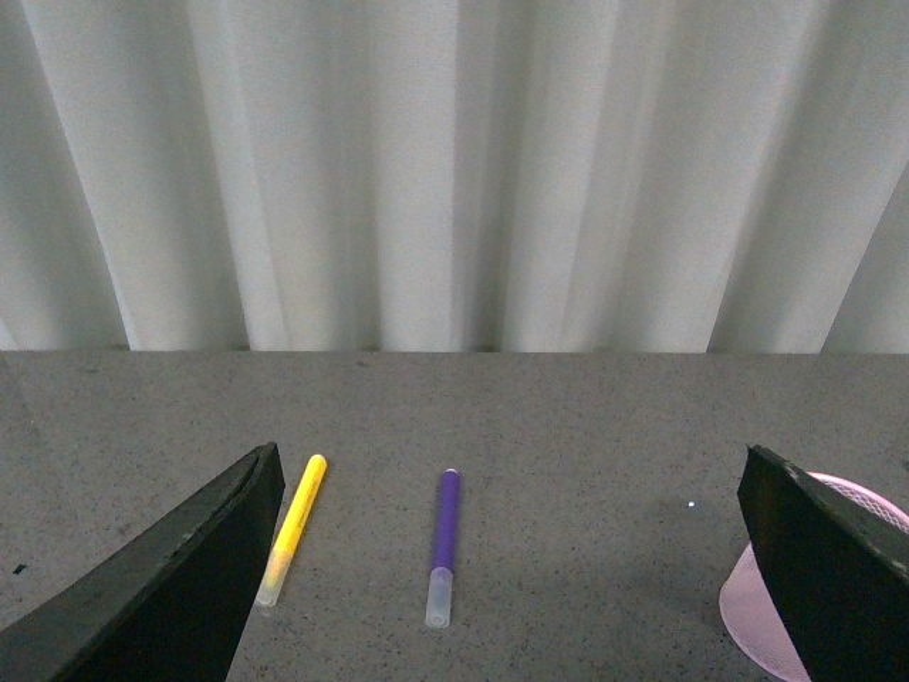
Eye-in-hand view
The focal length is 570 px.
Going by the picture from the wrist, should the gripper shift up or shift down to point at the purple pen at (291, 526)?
down
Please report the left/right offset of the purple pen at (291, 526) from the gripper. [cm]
left 12.6 cm
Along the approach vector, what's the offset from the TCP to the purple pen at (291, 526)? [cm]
21.4 cm
